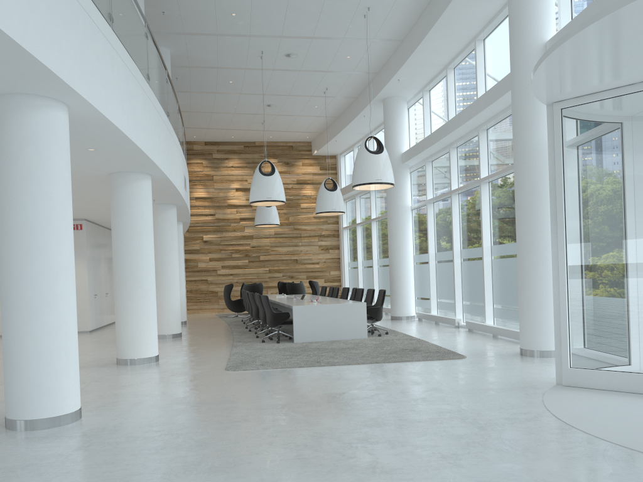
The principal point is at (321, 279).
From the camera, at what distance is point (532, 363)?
7.71 meters

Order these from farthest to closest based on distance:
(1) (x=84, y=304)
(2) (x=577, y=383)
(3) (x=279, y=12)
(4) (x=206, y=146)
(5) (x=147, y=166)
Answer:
(4) (x=206, y=146) > (1) (x=84, y=304) > (3) (x=279, y=12) > (5) (x=147, y=166) > (2) (x=577, y=383)

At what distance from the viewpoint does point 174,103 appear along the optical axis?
37.0 ft

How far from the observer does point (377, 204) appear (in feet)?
63.0

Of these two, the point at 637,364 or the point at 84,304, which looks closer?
the point at 637,364

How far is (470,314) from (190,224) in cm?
1261

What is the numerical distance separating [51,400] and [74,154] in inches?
150

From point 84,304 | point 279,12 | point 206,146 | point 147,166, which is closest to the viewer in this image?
point 147,166

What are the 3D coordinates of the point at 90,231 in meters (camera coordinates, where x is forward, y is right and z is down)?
(15.61, -6.47, -1.34)

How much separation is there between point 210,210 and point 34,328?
55.6 feet

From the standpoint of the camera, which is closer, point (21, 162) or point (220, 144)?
point (21, 162)

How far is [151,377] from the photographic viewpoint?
772cm

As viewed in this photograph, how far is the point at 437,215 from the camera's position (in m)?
14.5

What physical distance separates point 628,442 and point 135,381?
5.83m

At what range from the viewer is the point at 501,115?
34.6 feet

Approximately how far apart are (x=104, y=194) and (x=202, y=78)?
5.34 m

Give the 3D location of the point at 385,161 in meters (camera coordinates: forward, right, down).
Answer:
(11.14, 1.28, -2.36)

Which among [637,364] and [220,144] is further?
[220,144]

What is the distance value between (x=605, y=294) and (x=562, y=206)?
3.40 ft

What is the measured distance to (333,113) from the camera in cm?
1856

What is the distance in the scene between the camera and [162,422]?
5257 mm

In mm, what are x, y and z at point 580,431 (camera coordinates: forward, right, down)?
(4455, 2072, 1216)

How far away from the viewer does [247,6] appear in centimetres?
1103
